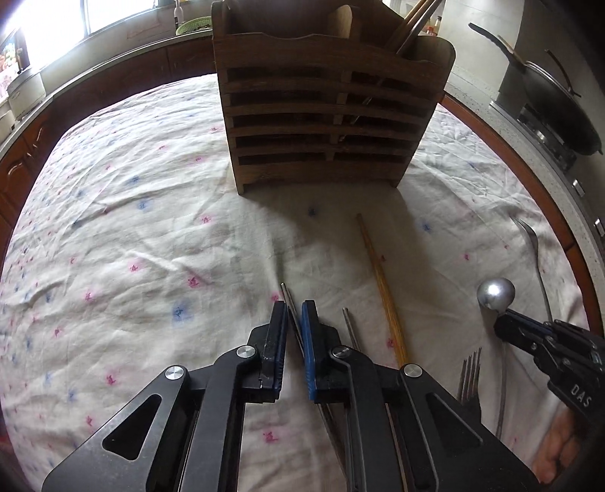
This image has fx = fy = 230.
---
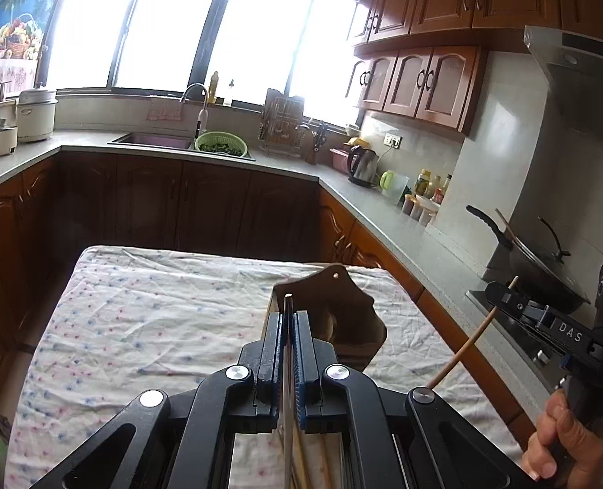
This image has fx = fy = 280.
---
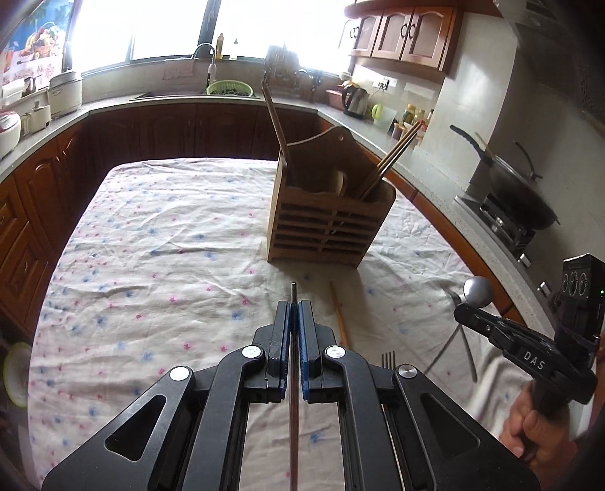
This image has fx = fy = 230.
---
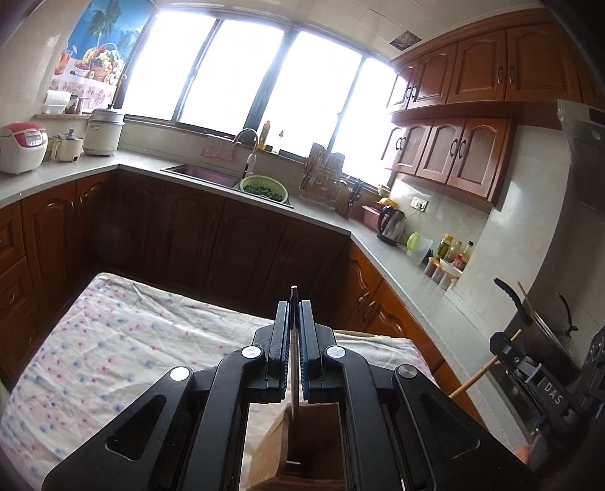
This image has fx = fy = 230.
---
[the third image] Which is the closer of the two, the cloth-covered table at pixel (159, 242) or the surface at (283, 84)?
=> the cloth-covered table at pixel (159, 242)
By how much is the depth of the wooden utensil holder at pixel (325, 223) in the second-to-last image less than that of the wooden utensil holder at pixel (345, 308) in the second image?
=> 0.081 metres
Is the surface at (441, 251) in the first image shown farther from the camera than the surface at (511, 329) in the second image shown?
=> no
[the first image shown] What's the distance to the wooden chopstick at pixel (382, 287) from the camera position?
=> about 0.136 metres
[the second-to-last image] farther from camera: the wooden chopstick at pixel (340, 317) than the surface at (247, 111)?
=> no
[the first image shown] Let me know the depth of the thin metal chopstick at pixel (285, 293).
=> about 0.132 metres
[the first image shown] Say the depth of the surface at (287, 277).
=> about 0.137 metres
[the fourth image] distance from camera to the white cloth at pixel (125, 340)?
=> about 0.277 metres
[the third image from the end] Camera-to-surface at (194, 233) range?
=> about 1.429 metres
